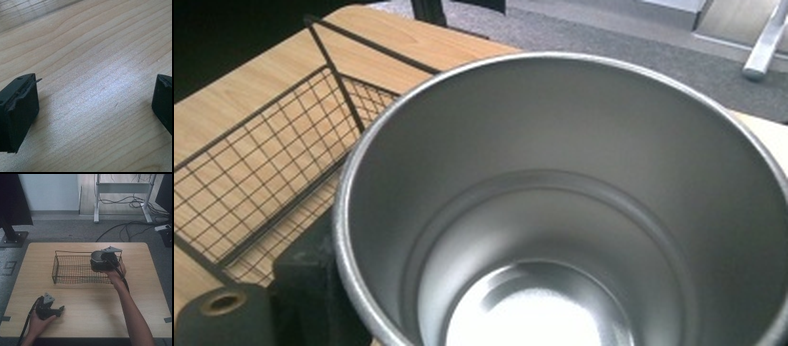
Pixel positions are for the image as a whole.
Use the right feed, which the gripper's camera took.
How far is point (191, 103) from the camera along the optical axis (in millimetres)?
445

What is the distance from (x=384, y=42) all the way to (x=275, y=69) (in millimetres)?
120

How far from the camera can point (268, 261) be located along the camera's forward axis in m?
0.30

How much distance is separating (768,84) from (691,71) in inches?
10.50

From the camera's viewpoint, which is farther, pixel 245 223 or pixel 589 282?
pixel 245 223

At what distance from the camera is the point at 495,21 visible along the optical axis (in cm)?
192.5

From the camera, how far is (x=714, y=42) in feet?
5.16

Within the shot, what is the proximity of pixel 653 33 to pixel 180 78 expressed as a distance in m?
1.61

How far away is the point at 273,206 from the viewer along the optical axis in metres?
0.33

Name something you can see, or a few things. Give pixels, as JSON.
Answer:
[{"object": "steel cup", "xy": [558, 238]}]

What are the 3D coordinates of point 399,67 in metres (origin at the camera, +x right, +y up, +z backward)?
(-0.084, 0.112, -0.447)

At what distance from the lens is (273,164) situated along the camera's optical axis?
361mm

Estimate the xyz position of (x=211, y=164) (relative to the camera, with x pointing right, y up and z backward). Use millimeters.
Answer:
(-232, 7, -377)

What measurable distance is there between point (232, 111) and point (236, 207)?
13.8 centimetres

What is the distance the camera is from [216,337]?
0.06 metres

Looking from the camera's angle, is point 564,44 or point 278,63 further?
point 564,44

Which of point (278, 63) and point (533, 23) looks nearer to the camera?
point (278, 63)

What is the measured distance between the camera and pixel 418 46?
1.559 ft
